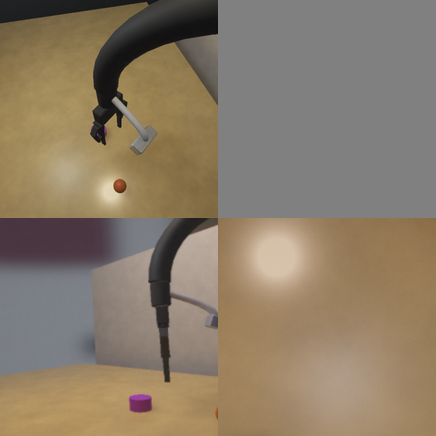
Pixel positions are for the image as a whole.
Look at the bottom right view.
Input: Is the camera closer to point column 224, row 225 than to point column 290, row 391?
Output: yes
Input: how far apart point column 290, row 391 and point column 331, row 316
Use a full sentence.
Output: distance from point column 290, row 391 to point column 331, row 316 is roughly 42 millimetres
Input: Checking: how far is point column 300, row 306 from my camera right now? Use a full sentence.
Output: The distance between the camera and point column 300, row 306 comes out to 169 millimetres.
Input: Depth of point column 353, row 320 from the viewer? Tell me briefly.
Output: Point column 353, row 320 sits 174 millimetres from the camera.
